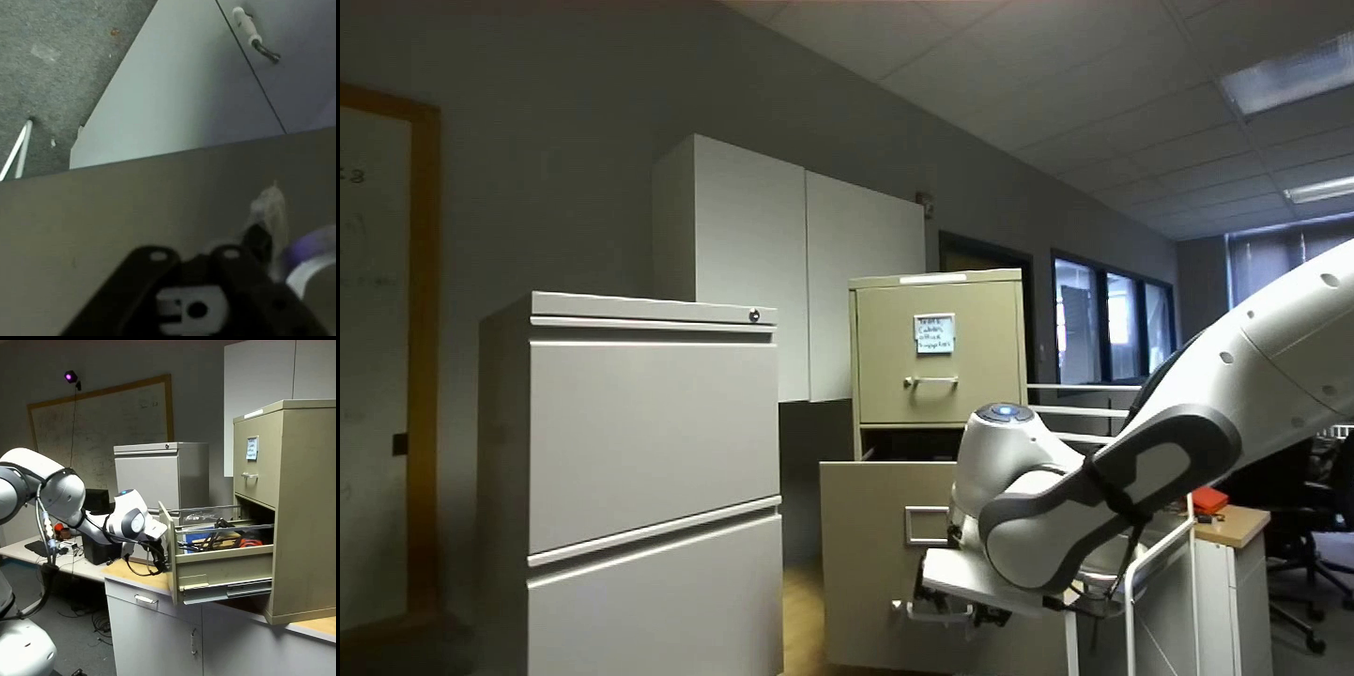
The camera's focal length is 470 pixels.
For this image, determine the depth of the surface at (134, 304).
Approx. 10 centimeters

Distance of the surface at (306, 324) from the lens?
Approx. 9 centimeters

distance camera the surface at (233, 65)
Approx. 60 centimeters

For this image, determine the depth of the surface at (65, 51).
Approx. 129 centimeters

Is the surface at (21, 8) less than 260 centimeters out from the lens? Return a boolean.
True

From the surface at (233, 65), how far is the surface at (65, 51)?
Approx. 79 centimeters

